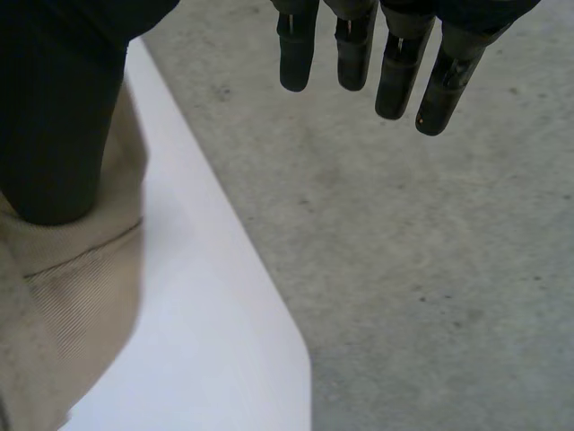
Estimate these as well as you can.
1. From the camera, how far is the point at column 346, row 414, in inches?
25.3 inches
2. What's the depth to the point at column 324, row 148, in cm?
53.1 centimeters
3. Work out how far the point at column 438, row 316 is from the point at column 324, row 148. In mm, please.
334 millimeters
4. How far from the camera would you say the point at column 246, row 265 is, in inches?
19.9 inches
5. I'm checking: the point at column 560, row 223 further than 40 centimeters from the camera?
yep
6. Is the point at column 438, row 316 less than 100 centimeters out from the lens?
yep
